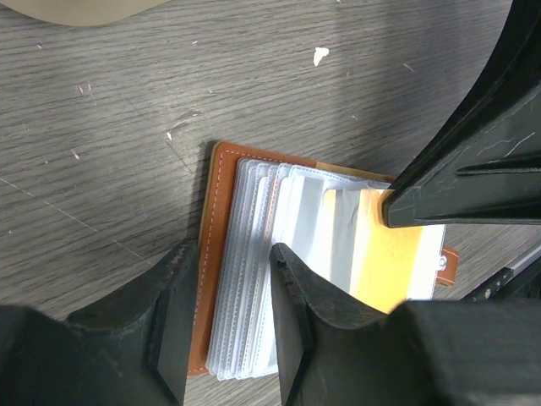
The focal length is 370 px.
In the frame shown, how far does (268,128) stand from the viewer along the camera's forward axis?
0.536 ft

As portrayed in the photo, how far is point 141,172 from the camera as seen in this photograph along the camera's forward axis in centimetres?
13.4

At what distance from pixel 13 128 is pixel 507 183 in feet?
0.628

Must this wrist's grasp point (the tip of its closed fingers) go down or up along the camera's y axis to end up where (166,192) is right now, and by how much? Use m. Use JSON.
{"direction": "up", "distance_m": 0.023}

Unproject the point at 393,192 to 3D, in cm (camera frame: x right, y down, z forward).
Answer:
(5.6, -0.5, 17.3)

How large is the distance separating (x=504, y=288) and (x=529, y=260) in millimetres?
46

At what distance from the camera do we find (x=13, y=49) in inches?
4.13

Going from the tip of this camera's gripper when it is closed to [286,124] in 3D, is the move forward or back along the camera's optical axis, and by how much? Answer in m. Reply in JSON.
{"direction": "forward", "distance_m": 0.020}

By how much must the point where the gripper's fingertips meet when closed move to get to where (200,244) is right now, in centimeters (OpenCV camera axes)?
(-1.3, -0.1, 0.1)

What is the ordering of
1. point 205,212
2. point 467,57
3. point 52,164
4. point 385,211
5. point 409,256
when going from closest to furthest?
point 52,164
point 205,212
point 385,211
point 409,256
point 467,57

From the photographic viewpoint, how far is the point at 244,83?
15.3 cm

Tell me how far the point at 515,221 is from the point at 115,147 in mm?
168

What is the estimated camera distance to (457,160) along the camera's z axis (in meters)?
0.159

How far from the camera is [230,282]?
152 millimetres

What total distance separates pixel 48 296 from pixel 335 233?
0.120 metres

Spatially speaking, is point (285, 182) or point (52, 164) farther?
point (285, 182)

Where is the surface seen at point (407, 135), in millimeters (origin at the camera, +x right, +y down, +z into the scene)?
(79, -39, 219)

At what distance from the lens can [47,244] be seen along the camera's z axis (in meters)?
0.120

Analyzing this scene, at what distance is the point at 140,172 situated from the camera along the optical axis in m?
0.134

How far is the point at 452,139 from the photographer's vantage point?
0.160 metres

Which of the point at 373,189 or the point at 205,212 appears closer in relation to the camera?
the point at 205,212

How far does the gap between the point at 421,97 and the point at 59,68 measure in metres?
0.190

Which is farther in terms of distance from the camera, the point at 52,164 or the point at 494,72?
the point at 494,72

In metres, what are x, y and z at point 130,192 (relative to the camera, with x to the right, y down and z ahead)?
(-0.053, -0.004, 0.133)

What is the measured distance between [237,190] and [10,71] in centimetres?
8.7

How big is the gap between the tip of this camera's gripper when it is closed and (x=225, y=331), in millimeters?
37

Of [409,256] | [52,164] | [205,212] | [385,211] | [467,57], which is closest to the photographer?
[52,164]
